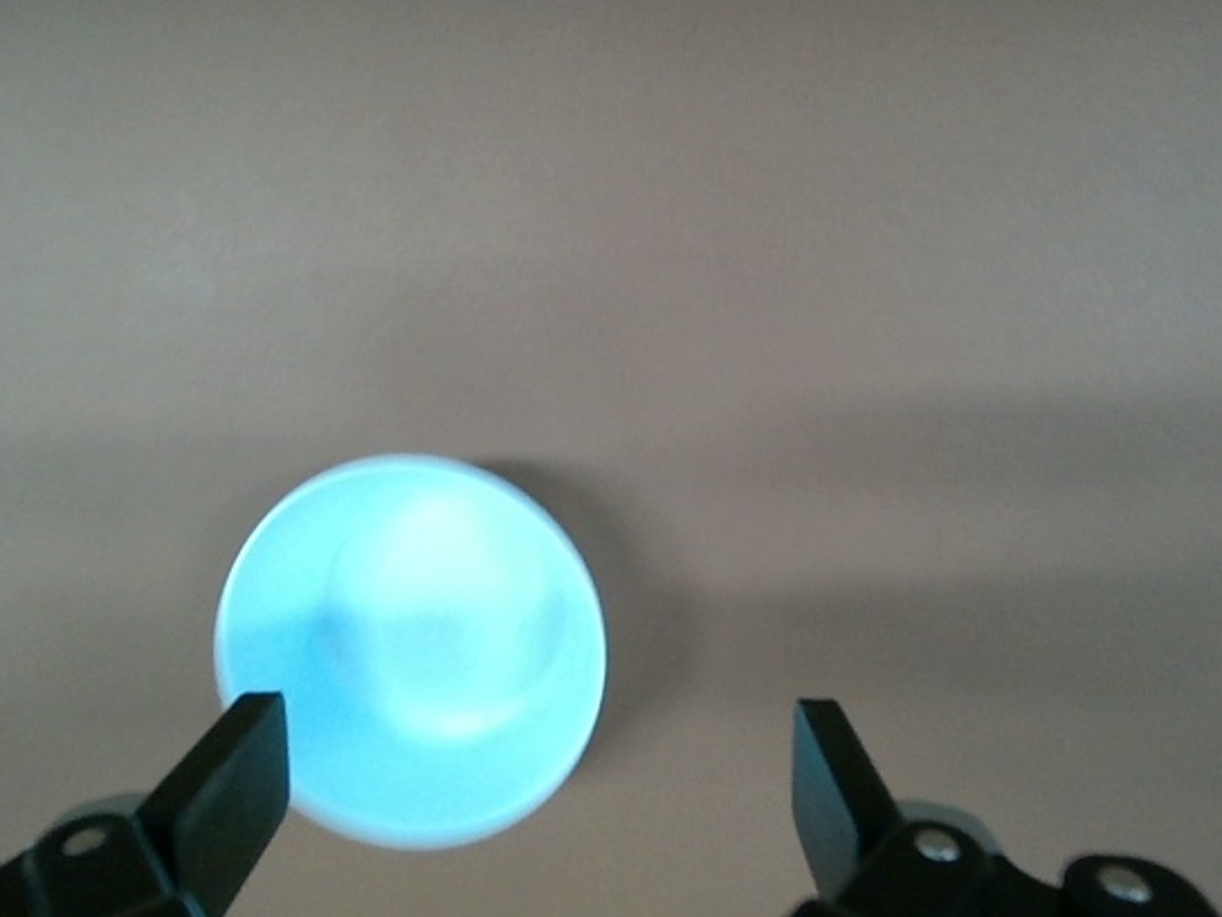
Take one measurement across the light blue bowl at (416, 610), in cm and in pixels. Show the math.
True span ≈ 12.1 cm
Opposite edges: (304, 484), (528, 813)
Span in pixels = √((528 - 304)² + (813 - 484)²) = 398 px
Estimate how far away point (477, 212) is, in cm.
29.8
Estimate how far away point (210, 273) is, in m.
0.31
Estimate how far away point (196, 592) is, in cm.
31.6
